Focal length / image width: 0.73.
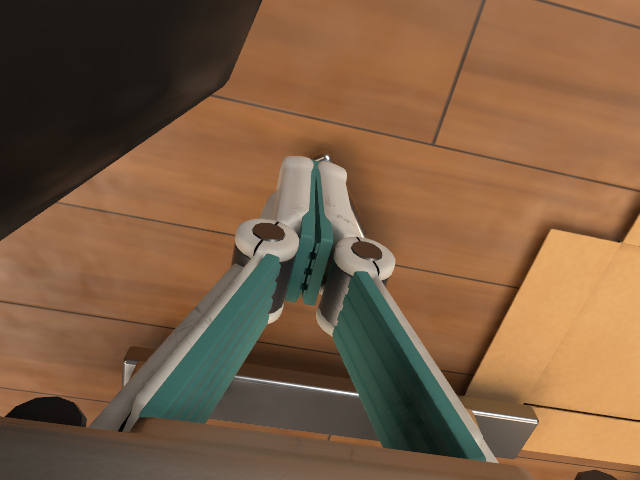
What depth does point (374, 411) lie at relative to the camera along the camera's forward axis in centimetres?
10.7

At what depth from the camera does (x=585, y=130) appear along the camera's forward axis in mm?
326

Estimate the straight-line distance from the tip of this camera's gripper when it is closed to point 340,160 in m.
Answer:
0.166

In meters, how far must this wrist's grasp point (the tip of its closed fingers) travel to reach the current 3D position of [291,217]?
0.038

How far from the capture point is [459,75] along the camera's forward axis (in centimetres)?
30.5

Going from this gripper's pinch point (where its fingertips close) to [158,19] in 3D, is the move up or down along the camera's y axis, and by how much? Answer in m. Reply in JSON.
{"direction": "up", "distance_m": 0.017}

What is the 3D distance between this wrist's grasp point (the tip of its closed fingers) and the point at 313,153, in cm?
15.5

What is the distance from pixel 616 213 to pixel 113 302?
402 millimetres

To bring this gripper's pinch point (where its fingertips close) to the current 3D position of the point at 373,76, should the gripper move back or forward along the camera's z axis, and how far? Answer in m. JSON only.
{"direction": "forward", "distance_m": 0.132}

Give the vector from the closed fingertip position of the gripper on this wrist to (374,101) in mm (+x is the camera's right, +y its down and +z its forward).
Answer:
(40, -79, 140)

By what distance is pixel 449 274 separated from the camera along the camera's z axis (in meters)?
0.380

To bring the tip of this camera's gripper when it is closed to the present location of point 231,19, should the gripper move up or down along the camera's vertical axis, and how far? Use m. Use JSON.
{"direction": "up", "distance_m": 0.027}

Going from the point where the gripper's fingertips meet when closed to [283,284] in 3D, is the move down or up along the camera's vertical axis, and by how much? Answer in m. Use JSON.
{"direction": "down", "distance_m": 0.025}

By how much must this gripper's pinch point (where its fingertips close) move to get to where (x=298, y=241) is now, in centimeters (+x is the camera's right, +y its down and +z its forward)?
(-0.2, 1.3, -4.7)

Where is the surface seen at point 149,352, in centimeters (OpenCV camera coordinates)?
(-13.8, 9.1, 38.0)

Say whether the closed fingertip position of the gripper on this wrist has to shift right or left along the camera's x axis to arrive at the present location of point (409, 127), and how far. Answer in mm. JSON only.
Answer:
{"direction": "right", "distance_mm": 65}

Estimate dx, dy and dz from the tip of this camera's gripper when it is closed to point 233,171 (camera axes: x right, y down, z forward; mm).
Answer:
(-57, -36, 161)

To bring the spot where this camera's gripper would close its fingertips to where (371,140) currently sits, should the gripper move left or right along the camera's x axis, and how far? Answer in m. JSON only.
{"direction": "right", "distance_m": 0.040}

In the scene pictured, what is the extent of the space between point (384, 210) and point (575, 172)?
14.0 cm

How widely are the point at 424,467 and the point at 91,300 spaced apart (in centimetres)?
37.9
